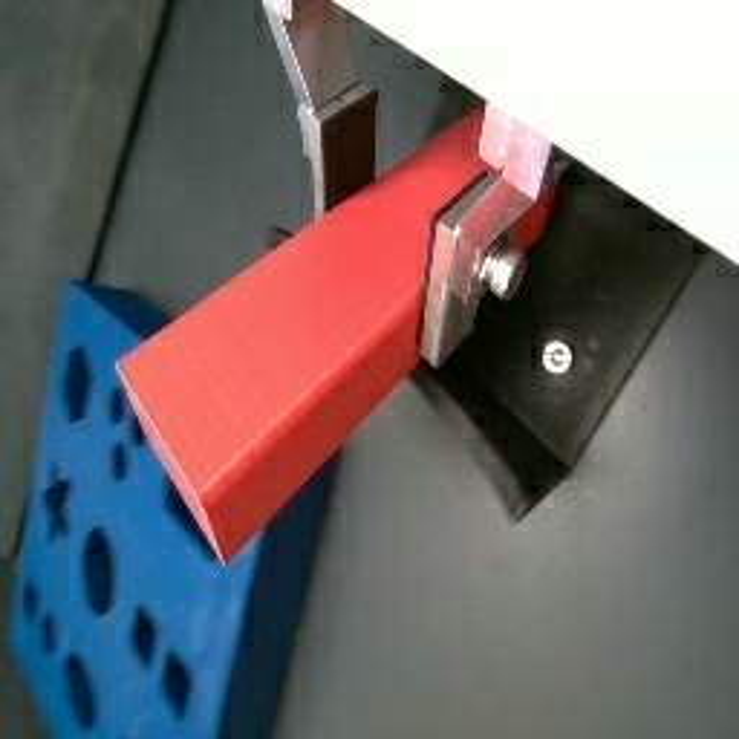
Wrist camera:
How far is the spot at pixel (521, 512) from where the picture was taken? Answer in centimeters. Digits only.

12.4

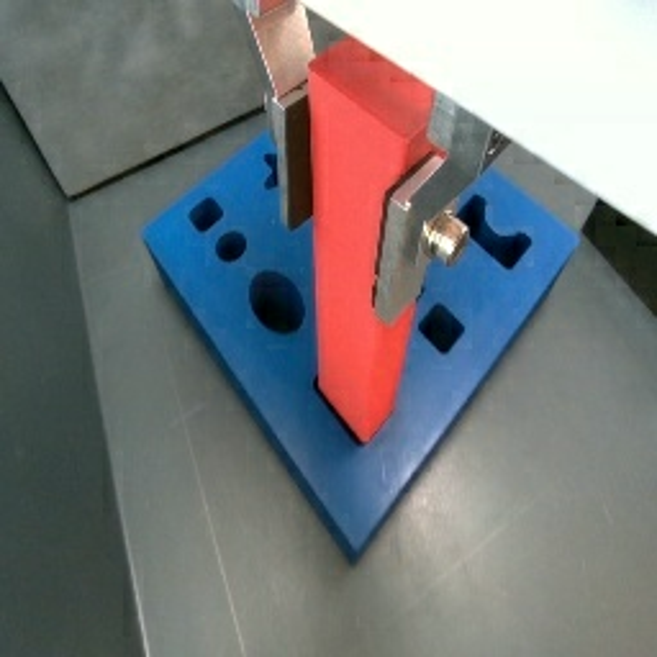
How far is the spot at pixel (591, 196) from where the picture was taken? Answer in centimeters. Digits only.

36.8

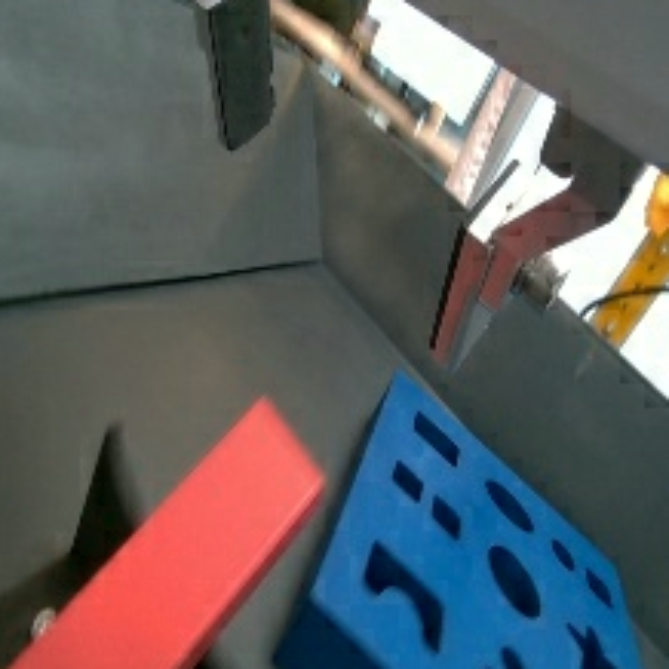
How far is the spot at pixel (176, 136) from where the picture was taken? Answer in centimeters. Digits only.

44.1

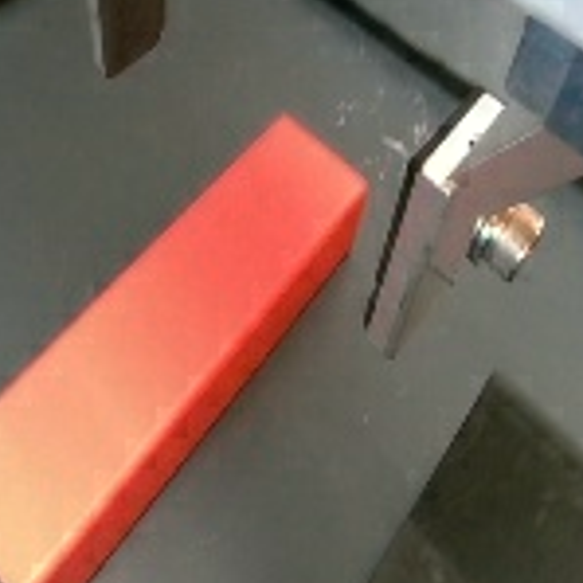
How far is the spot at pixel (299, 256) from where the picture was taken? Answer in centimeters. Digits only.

20.2

